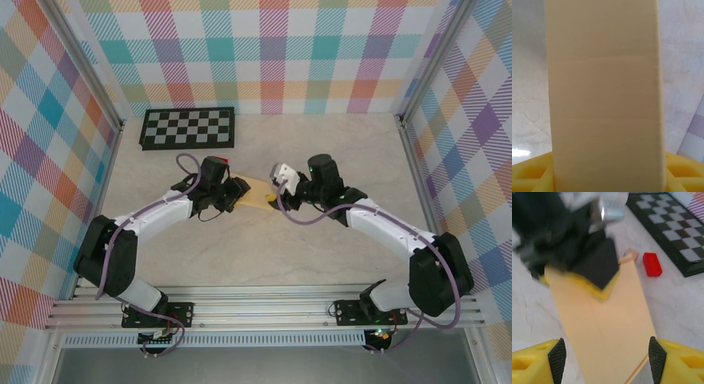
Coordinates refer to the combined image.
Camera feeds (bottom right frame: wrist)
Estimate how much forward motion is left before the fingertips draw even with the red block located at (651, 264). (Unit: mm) 300mm
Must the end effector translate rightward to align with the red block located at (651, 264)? yes
